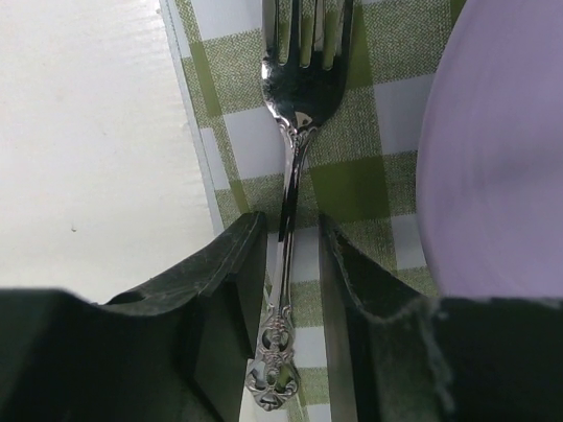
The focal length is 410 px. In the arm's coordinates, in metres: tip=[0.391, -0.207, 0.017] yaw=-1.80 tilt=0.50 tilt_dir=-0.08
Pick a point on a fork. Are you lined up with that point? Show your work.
Fork: pixel (297, 109)
Going straight down, the gripper lands at: (290, 219)
Error right in the picture ~ 0.004 m
Error up in the picture ~ 0.042 m
Picture right, in the arm's axes = (cos(yaw), sin(yaw)) = (cos(-1.80), sin(-1.80)) = (-0.227, -0.974)
Picture up, in the arm's axes = (-sin(yaw), cos(yaw)) = (0.974, -0.227)
Move = error right * picture right + error up * picture up = 0.004 * (-0.227, -0.974) + 0.042 * (0.974, -0.227) = (0.040, -0.013) m
Goal = tip + move = (0.391, -0.207) + (0.040, -0.013) = (0.431, -0.220) m
Distance to move = sqrt(0.040**2 + (-0.013)**2) = 0.042 m
Lined up (within 0.02 m)? 0.042 >= 0.02, so no
